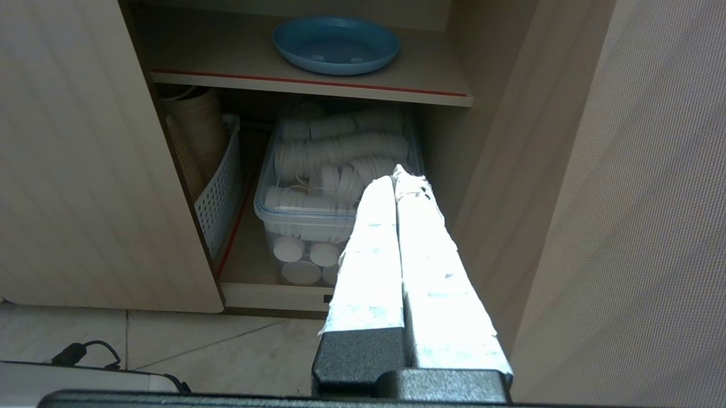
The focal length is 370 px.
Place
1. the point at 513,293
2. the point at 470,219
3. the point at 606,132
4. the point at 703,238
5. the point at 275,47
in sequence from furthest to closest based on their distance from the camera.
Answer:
the point at 275,47, the point at 470,219, the point at 513,293, the point at 606,132, the point at 703,238

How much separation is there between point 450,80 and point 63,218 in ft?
2.017

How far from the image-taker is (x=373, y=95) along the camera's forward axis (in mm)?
524

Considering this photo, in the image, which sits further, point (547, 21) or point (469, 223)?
point (469, 223)

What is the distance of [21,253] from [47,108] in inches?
13.28

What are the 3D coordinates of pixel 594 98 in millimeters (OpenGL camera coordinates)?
(177, 82, -278)

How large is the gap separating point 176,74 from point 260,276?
0.428 metres

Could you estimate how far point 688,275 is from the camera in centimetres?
20.9

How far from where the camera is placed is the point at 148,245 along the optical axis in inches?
22.79

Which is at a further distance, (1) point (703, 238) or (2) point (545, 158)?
(2) point (545, 158)

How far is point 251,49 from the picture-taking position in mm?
577

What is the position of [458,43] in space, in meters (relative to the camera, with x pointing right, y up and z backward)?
(0.158, 0.273, -0.614)

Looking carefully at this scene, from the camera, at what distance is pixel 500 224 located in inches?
16.69

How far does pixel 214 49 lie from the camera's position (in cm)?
56.2

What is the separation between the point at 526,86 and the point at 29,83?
20.50 inches

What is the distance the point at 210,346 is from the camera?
73.2 cm

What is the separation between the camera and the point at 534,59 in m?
0.352

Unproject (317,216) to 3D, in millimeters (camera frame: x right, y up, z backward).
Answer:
(-78, -20, -601)

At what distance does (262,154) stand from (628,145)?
85.7 cm

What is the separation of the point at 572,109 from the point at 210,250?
68.6cm

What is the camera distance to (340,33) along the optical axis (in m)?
0.646

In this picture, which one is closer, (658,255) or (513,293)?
(658,255)

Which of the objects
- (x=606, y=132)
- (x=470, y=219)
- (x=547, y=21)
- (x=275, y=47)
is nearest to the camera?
(x=606, y=132)
